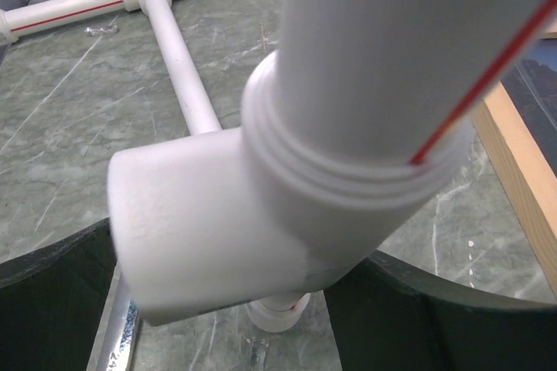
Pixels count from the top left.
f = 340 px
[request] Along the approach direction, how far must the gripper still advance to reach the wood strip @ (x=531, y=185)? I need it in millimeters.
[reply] 63 millimeters
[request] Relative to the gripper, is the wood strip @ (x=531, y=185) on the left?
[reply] No
